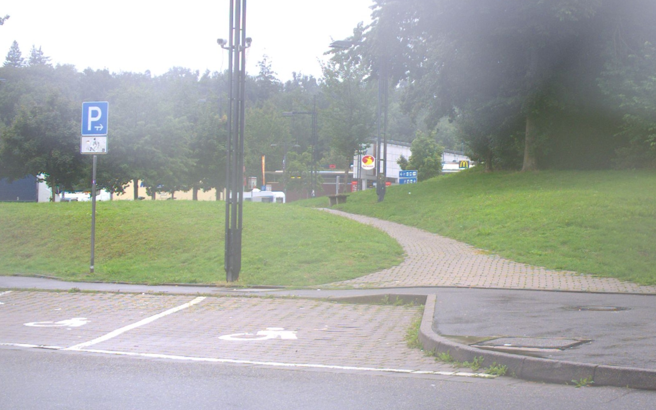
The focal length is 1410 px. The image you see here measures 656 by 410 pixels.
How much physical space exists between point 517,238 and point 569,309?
11507mm

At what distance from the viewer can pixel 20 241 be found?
99.3 feet

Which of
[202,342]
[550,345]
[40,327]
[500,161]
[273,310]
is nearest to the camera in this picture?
[550,345]

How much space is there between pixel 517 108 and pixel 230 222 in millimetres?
22896

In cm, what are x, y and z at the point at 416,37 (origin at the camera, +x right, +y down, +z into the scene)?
(290, -547, 4641)

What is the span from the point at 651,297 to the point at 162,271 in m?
9.94

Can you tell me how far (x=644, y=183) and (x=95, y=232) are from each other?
620 inches

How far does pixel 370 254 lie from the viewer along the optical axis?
25209 mm

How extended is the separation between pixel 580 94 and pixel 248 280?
24.4 meters

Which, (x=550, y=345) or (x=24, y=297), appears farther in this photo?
(x=24, y=297)

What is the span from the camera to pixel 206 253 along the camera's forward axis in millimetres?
26732

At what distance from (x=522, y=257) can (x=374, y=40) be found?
21.3 m

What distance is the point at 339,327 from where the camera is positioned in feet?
54.7

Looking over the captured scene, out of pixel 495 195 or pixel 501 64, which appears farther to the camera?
pixel 501 64

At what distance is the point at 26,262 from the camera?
28.5 meters

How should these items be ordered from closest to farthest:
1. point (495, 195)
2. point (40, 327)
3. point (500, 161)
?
1. point (40, 327)
2. point (495, 195)
3. point (500, 161)

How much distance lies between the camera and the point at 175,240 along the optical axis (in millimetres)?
27963

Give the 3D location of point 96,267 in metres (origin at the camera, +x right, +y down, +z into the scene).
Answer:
(-4.44, 1.19, 27.06)

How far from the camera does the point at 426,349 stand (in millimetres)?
14131

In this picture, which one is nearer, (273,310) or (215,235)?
(273,310)

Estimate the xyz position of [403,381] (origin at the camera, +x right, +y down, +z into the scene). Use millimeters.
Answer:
(639, 1488, 11957)

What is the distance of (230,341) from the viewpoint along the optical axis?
1525 centimetres

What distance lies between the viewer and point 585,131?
49630mm
